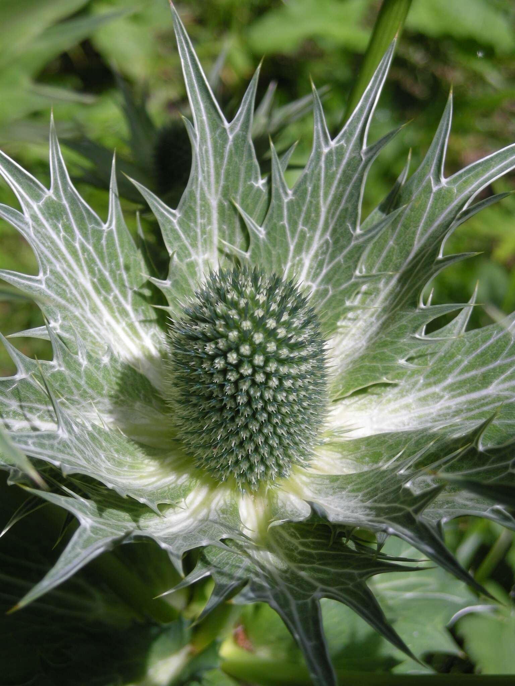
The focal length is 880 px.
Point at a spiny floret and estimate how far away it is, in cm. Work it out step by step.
Position in the image: (247, 376)
Opposite edges: (245, 267), (251, 489)
Apparent size = sqrt((251 - 245)**2 + (489 - 267)**2) = 222 px
True size ~ 3.4 cm
Depth = focal length * true size / apparent size = 880 * 3.4 / 222 = 13.5 cm
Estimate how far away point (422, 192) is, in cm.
13.5
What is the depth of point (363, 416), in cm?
14.5
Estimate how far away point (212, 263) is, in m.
0.147
